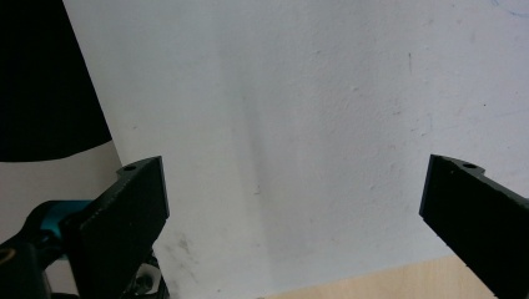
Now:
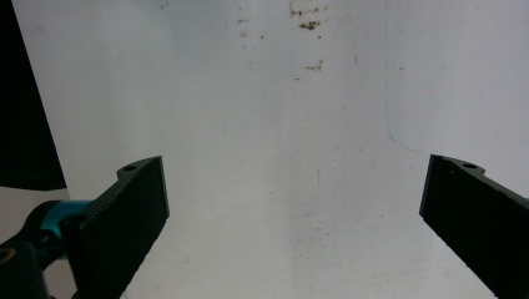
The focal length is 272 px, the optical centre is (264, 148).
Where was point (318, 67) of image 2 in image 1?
out of view
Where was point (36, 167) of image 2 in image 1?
[53, 124]
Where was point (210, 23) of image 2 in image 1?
out of view
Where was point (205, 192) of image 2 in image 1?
[277, 98]
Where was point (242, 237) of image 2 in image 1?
[325, 151]
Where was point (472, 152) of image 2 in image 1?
out of view
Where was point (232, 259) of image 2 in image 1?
[314, 182]
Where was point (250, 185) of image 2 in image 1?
[331, 81]
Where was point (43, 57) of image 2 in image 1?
out of view
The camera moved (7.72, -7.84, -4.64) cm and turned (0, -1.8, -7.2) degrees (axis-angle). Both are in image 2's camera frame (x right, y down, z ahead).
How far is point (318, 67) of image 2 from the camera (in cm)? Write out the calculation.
Same point in image 1: out of view, so can't triangulate
Estimated depth ~ 22.8 cm
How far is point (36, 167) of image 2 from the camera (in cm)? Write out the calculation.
Same point in image 1: (53, 124)
Lens distortion: small
Corrected for the turn = (53, 124) rotated by (0, 1.8, 7.2) degrees = (71, 99)
Parallax in y = 99 - 167 = -68 px
Pixels from centre = 99 - 148 = -49 px
Depth = (focal length * move down - pixels from centre * move ahead) / parallax = (272 * (-7.84) - (-49) * (-4.64)) / (-68) = (-2132.48 - 227.36) / (-68) = -2359.84 / (-68) = 34.7 cm
